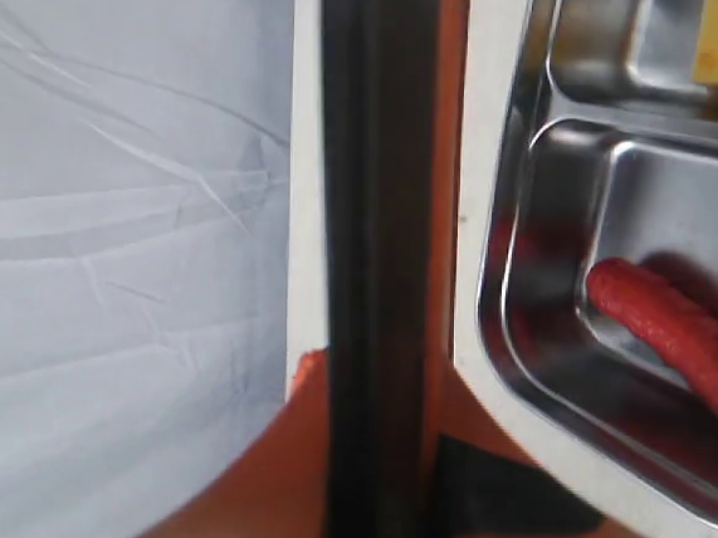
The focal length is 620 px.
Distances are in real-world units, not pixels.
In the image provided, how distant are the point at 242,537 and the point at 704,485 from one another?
215 millimetres

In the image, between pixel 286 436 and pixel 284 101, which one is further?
pixel 284 101

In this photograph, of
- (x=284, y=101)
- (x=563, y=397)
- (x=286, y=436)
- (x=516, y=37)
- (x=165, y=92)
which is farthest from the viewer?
(x=284, y=101)

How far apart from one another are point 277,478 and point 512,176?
21.8 cm

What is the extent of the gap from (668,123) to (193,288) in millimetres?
465

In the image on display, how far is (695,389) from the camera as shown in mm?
246

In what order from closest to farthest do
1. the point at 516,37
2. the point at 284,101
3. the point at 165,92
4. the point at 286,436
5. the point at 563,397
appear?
the point at 286,436 < the point at 563,397 < the point at 516,37 < the point at 165,92 < the point at 284,101

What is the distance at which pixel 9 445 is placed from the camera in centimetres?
53.8

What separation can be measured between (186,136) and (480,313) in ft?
1.199

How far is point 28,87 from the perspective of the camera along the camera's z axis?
0.475 metres

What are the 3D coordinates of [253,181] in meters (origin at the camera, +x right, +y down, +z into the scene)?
(-0.102, -0.085, 0.598)

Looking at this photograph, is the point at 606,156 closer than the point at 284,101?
Yes

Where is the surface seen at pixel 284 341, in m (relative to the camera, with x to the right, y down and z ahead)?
(-0.079, 0.076, 0.667)

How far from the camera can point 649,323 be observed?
0.255m

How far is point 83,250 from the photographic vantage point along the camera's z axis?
20.82 inches

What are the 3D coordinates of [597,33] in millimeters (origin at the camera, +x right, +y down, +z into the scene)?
(104, -102, 262)

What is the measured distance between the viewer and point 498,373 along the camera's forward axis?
0.906ft

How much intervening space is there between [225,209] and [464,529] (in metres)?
0.549

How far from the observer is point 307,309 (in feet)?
1.813

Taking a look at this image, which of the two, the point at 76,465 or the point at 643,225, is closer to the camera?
the point at 643,225

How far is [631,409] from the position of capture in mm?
264

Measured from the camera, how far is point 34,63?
1.549ft

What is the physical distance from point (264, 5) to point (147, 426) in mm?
408
